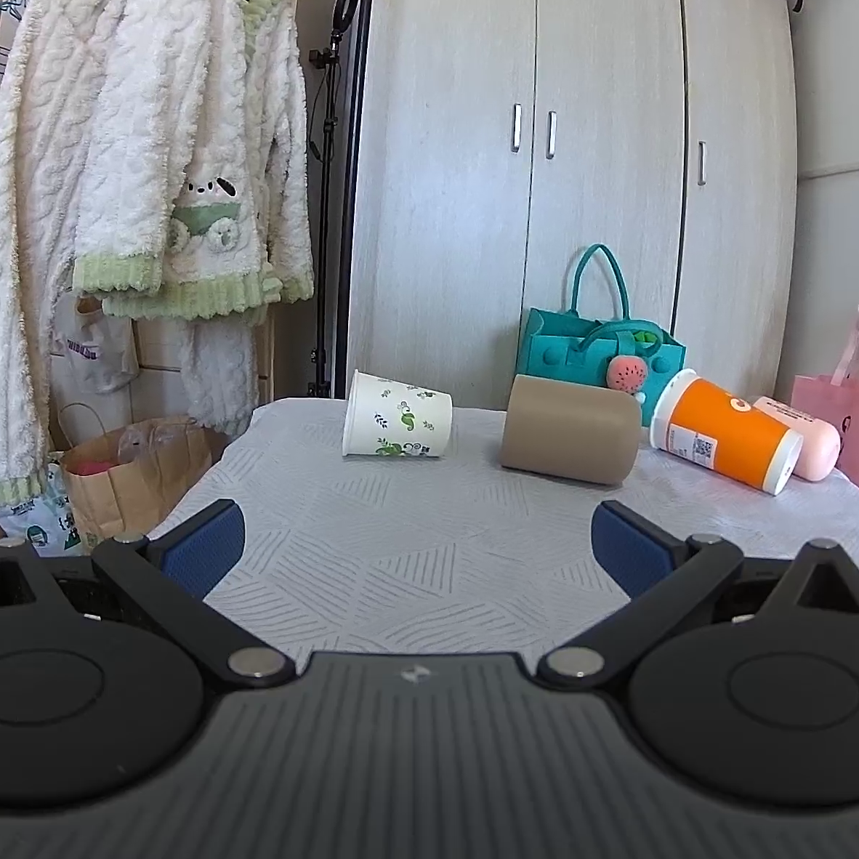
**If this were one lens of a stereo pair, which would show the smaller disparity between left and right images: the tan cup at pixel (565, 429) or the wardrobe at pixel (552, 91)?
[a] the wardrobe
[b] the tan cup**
a

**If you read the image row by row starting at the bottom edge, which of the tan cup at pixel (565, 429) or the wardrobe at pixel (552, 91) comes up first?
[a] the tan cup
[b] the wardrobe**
a

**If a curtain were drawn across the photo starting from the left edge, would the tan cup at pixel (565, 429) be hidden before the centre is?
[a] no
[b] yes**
a

